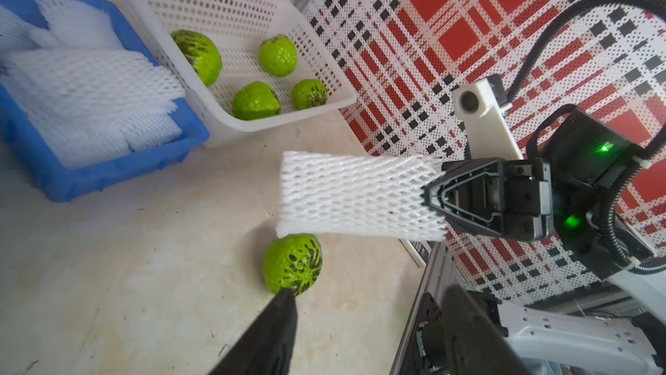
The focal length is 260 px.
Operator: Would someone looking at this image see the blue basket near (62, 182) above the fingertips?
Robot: yes
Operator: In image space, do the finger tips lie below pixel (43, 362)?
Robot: no
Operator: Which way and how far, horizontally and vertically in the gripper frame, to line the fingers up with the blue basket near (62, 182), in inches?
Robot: 9.9 in to the left, then 1.2 in down
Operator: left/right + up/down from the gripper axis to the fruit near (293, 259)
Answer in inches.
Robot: 3.5 in to the left, then 6.1 in down
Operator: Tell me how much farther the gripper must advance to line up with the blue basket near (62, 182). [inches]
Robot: around 4.7 in
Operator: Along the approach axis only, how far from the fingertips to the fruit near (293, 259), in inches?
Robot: around 6.3 in
